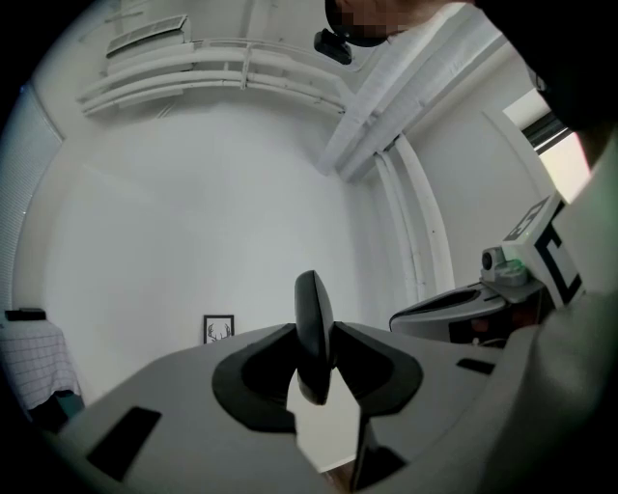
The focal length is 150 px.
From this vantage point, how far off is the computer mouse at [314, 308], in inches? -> 3.8 in
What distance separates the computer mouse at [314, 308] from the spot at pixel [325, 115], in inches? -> 83.4 in
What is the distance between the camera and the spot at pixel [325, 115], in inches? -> 54.7 in
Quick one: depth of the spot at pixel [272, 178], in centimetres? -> 89.8 cm
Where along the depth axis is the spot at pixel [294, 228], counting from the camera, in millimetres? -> 860 mm
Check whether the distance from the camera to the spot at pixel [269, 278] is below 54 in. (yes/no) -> Yes
